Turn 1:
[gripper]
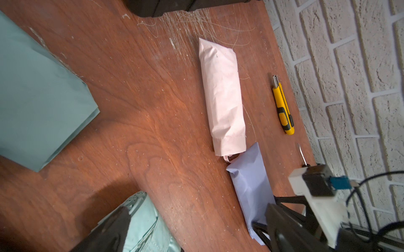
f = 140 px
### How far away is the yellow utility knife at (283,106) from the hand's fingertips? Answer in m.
approximately 0.362 m

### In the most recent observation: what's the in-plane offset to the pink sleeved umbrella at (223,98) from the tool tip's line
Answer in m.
right: 0.038 m, up: 0.029 m

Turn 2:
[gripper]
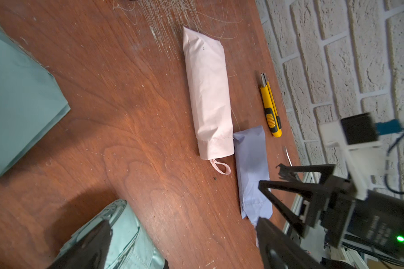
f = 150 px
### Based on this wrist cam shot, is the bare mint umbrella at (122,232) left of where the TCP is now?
yes

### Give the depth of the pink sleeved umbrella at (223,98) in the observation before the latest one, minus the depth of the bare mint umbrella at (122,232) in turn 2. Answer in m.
0.082 m

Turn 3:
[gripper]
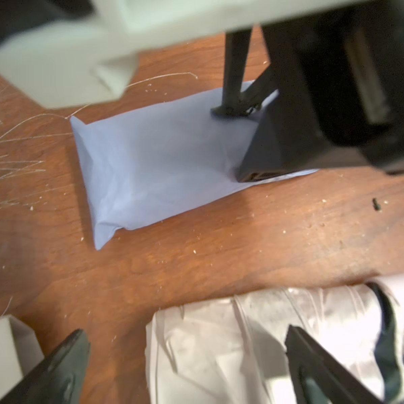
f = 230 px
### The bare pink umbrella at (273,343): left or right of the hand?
right

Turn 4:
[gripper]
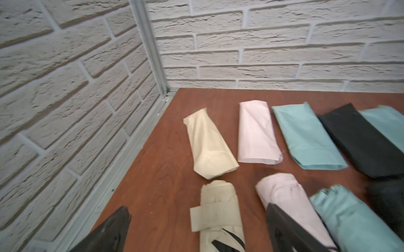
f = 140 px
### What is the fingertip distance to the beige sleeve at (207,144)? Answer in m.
approximately 0.216 m

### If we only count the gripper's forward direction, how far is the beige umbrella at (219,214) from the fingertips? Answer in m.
approximately 0.069 m

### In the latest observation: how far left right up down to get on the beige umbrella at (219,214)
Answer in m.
right: 0.030 m, down: 0.106 m

